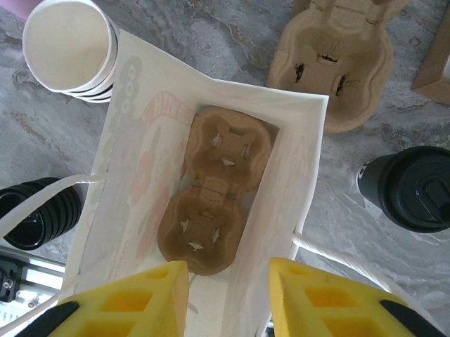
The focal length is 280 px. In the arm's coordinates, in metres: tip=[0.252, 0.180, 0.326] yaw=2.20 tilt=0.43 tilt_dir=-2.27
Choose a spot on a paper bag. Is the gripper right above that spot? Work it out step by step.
Paper bag: pixel (110, 234)
Spot straight below the gripper: (250, 191)
Offset right in the image ≈ -0.092 m
Offset up in the image ≈ -0.011 m
Image right, in the arm's axes = (cos(yaw), sin(yaw)) = (cos(2.20), sin(2.20)) = (-0.589, 0.808)
Image up, in the arm's axes = (-sin(yaw), cos(yaw)) = (-0.808, -0.589)
Move = offset right × image right + offset up × image up = -0.092 × (-0.589, 0.808) + (-0.011) × (-0.808, -0.589) = (0.063, -0.068) m
Goal = tip + move = (0.252, 0.180) + (0.063, -0.068) = (0.315, 0.112) m
Distance to move = √(0.063² + (-0.068)²) = 0.093 m
Lined up (within 0.02 m)? 0.093 ≥ 0.02, so no
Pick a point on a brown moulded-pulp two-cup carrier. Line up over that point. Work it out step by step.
Brown moulded-pulp two-cup carrier: pixel (333, 53)
Spot straight below the gripper: (250, 191)
Offset right in the image ≈ 0.091 m
Offset up in the image ≈ 0.150 m
Image right, in the arm's axes = (cos(yaw), sin(yaw)) = (cos(2.20), sin(2.20)) = (-0.589, 0.808)
Image up, in the arm's axes = (-sin(yaw), cos(yaw)) = (-0.808, -0.589)
Move = offset right × image right + offset up × image up = 0.091 × (-0.589, 0.808) + 0.150 × (-0.808, -0.589) = (-0.175, -0.015) m
Goal = tip + move = (0.252, 0.180) + (-0.175, -0.015) = (0.077, 0.165) m
Distance to move = √((-0.175)² + (-0.015)²) = 0.176 m
Lined up already (within 0.02 m)? 0.176 ≥ 0.02, so no
